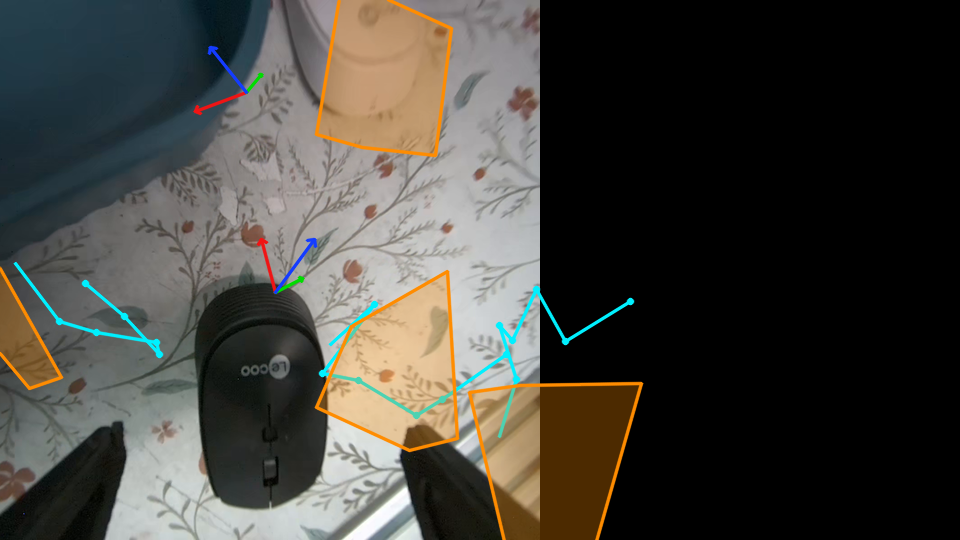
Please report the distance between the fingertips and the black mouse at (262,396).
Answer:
Roughly 0.030 metres.
